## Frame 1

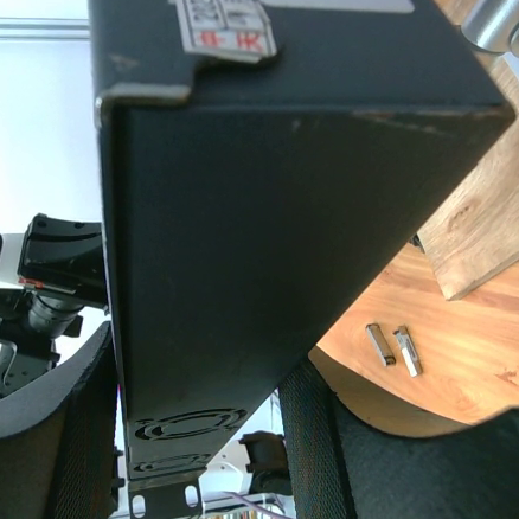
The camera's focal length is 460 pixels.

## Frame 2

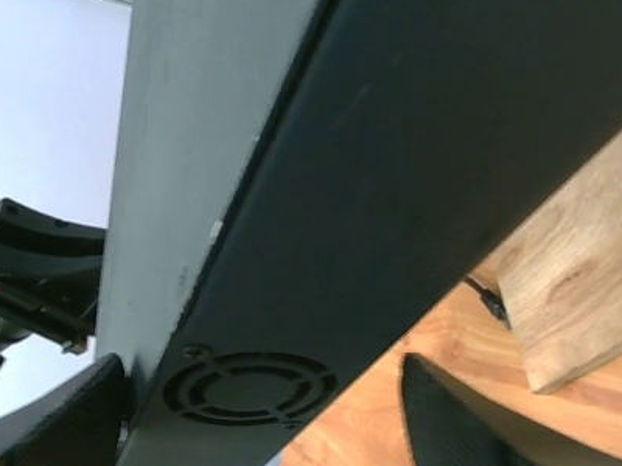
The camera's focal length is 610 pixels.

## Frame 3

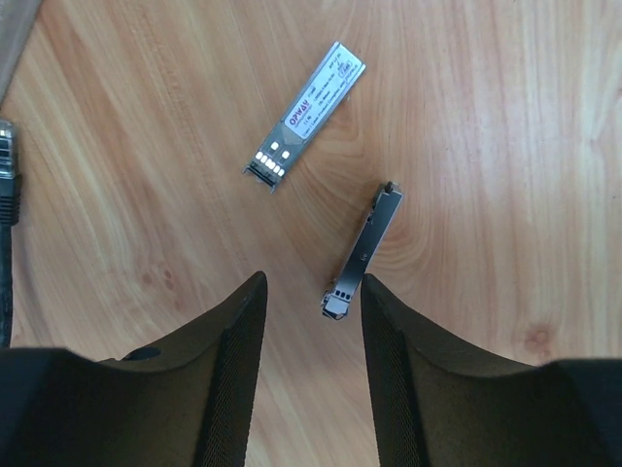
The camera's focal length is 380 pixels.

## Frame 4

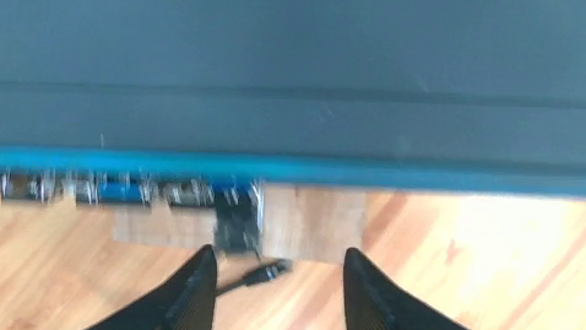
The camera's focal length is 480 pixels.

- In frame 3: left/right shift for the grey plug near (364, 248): 1.9 centimetres to the right
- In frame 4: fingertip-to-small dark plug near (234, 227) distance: 2.7 centimetres
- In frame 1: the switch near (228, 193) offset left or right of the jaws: 0.3 centimetres to the right
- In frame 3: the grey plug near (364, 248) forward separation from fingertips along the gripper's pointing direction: 0.8 centimetres
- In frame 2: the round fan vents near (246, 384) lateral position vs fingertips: 0.4 centimetres to the left
